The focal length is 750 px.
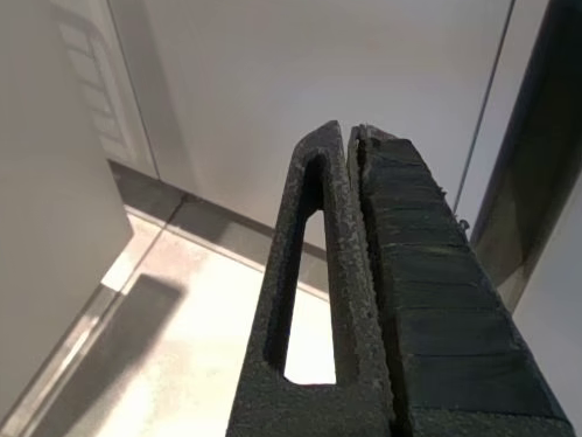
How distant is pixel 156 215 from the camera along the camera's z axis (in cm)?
87.6

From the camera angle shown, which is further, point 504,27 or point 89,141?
point 89,141

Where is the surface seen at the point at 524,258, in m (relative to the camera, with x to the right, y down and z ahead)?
(0.161, 0.028, 0.521)

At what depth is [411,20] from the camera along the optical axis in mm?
449

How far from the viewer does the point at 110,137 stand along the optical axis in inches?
30.60

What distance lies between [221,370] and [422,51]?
1.512 feet

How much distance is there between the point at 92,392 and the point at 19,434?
8.3 cm

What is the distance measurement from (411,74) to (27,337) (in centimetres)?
40.7

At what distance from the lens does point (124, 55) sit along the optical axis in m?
0.644

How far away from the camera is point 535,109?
47.0 cm

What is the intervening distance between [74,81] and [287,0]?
7.53 inches

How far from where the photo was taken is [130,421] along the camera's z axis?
0.784 metres

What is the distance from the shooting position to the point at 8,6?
48.0cm

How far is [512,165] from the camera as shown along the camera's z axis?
526mm

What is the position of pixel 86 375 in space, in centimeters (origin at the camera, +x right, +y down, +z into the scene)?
(-21.6, 16.6, 80.4)

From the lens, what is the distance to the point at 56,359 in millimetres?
810

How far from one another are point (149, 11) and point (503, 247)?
32.4cm

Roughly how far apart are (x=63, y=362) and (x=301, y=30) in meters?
0.483

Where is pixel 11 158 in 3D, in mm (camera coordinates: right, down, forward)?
(-203, -44, 544)
